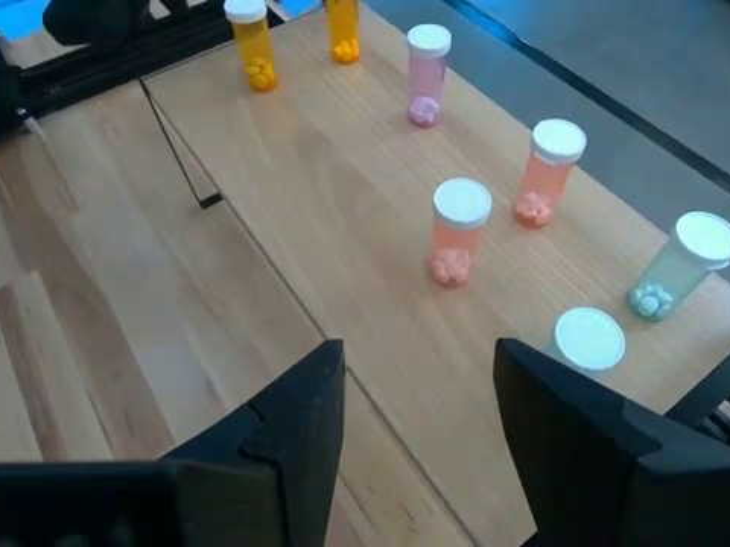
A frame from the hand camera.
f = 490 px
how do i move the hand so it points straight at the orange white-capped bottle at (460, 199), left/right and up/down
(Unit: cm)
2.6 cm right / 0.8 cm up
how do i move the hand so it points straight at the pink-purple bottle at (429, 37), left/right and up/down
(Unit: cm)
1.8 cm right / 8.5 cm up
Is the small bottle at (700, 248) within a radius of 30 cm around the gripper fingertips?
yes
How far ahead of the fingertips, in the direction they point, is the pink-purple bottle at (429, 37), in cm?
22.9 cm
